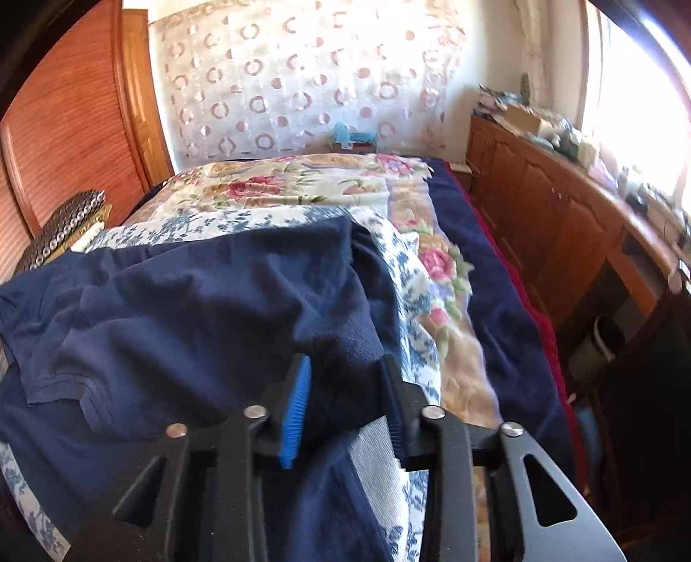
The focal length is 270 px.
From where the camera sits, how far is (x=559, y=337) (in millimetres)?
890

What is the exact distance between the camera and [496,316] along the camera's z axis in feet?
1.645

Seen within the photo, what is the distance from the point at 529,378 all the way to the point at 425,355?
23.0 centimetres

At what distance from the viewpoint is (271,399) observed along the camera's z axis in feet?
0.275

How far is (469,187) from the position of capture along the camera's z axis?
1748 mm

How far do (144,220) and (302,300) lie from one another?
1.085 m

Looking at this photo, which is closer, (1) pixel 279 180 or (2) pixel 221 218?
(2) pixel 221 218

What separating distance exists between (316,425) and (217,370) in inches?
2.64

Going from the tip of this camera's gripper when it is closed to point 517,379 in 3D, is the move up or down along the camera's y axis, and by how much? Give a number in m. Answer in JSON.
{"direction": "down", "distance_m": 0.111}

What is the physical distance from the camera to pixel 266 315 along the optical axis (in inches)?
6.18

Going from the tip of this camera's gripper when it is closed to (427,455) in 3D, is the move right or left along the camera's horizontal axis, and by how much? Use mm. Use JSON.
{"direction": "right", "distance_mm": 22}

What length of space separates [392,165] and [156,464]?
1266 millimetres

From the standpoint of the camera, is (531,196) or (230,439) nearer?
(230,439)

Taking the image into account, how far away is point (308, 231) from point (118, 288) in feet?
0.577

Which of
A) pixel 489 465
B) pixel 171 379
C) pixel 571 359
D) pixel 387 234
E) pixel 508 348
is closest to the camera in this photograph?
pixel 489 465

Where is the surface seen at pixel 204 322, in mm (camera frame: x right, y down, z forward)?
(-92, 17, 160)

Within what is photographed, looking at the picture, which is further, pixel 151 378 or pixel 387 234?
pixel 387 234

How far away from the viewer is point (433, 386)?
327 mm

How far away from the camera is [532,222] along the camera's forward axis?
1068 millimetres

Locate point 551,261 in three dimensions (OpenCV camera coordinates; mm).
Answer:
(935, -158, 948)

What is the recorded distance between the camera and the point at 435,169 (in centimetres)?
111.1

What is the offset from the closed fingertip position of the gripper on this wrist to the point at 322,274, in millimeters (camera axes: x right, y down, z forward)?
(-16, -52, 63)

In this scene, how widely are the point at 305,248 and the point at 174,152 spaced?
7.889ft

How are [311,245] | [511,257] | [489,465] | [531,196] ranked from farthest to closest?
[511,257] → [531,196] → [311,245] → [489,465]

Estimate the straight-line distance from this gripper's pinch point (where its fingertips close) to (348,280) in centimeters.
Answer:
7.7

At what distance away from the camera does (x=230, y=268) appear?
7.52 inches

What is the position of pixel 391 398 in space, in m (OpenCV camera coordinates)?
(0.016, 0.035, 0.087)
